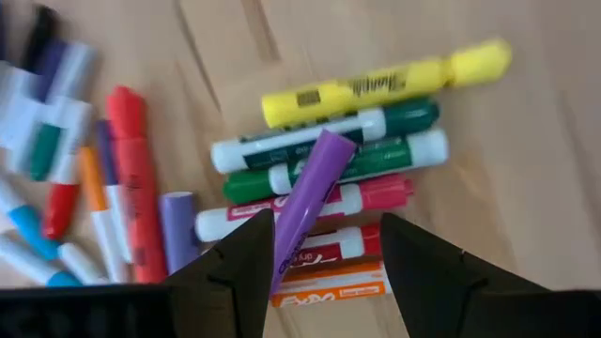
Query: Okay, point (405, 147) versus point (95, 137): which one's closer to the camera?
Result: Point (405, 147)
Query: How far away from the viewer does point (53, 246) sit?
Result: Around 192 mm
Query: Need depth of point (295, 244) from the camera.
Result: Around 150 mm
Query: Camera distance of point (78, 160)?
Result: Around 183 mm
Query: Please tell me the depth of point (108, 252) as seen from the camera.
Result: Around 185 mm
